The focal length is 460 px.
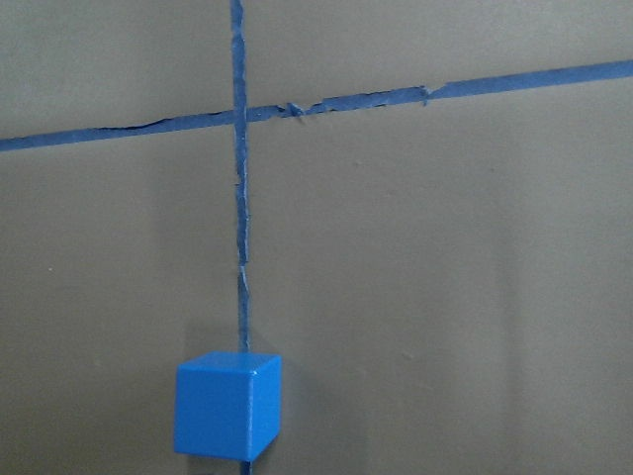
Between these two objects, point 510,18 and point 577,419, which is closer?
point 577,419

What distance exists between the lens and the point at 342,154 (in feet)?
0.991

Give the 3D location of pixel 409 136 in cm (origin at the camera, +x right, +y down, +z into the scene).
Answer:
(5.9, -6.4, 29.3)

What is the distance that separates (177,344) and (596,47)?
12.94 inches

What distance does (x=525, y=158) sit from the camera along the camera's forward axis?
0.909 feet

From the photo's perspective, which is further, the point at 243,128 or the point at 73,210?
the point at 73,210

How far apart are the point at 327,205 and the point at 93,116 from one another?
19.5 centimetres

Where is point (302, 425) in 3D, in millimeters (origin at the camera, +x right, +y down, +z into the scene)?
(-10, 123, 297)

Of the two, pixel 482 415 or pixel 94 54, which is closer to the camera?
pixel 482 415

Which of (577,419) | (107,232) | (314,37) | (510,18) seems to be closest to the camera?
(577,419)

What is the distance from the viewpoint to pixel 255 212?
31.3 cm

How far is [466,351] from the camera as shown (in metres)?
0.278

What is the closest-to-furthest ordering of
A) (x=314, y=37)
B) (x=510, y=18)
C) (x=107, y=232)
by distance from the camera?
(x=510, y=18), (x=314, y=37), (x=107, y=232)

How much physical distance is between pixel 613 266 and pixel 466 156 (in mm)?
105

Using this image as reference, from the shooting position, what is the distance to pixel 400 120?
29.5 cm

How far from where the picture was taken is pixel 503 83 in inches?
11.11

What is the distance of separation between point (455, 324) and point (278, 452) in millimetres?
142

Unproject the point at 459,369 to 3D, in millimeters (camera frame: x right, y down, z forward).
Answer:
(86, 81, 278)

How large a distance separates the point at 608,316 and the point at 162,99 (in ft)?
1.063

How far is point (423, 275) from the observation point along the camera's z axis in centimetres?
28.6

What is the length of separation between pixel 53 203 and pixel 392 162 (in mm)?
256

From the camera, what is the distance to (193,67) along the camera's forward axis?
33.0 cm

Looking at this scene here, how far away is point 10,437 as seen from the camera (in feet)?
1.131
